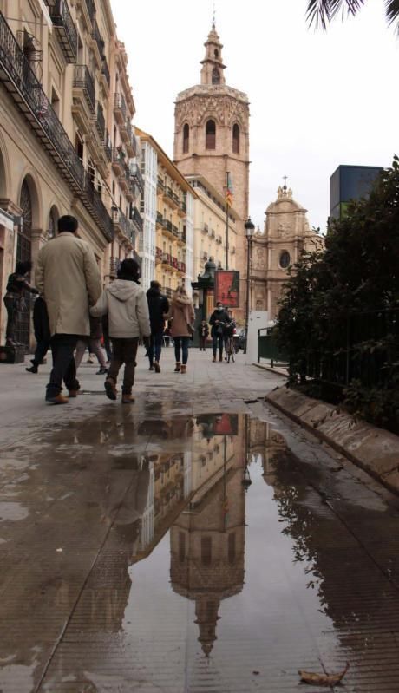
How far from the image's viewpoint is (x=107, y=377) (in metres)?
6.50

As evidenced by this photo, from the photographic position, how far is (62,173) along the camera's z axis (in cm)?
1866

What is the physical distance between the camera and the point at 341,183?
8188 mm

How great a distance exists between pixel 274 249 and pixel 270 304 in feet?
19.3

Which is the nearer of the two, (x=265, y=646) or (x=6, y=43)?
(x=265, y=646)

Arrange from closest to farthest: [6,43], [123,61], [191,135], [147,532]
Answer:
[147,532]
[6,43]
[123,61]
[191,135]

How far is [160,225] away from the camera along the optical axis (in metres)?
52.9

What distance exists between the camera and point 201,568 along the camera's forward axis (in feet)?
6.97

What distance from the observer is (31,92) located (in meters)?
14.6

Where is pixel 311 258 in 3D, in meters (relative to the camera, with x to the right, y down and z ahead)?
(1.07, -0.85, 5.76)

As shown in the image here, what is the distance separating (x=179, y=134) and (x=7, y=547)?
75.1m

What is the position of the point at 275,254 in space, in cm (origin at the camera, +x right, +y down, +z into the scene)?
(819, -992, 6500)

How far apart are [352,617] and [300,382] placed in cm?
479

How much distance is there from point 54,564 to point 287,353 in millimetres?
4815

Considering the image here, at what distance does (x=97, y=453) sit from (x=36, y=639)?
233 cm

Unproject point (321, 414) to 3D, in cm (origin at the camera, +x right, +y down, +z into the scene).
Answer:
(101, 56, 500)

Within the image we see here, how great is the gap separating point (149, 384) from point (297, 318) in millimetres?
3294

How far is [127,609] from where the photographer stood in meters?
1.80

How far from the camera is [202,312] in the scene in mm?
30844

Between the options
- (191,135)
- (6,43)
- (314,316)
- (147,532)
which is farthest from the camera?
(191,135)

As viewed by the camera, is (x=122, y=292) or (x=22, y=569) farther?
(x=122, y=292)

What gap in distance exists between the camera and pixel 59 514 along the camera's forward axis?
269cm
